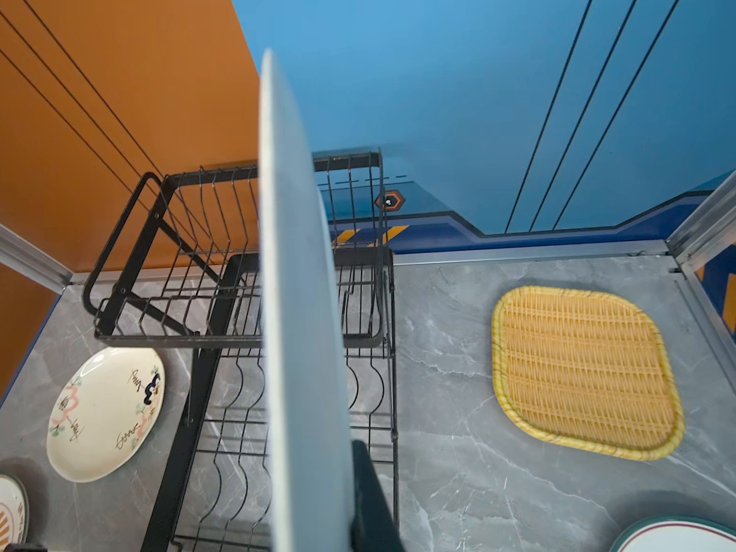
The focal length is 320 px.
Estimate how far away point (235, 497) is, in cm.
43.2
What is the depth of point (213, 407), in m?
0.501
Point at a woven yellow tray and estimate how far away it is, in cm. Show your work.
Pixel: (581, 368)
Endpoints: (581, 449), (596, 292)
Apparent size = √((596 - 581)² + (449 - 292)²) = 158 px
Real size ≈ 20.4 cm
Depth = focal length × real size / apparent size = 320 × 20.4 / 158 = 41.3 cm
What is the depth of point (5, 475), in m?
0.484
